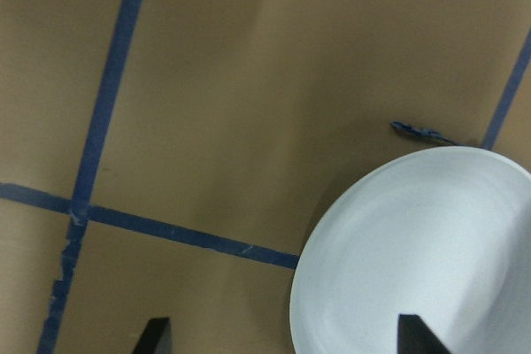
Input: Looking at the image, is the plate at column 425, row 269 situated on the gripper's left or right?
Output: right
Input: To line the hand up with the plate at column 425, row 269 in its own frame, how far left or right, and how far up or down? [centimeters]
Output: right: 11.8 cm, then down: 2.4 cm
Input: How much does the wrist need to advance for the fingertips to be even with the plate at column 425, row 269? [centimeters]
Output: 14.4 cm
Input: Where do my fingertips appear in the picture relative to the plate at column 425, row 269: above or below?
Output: below
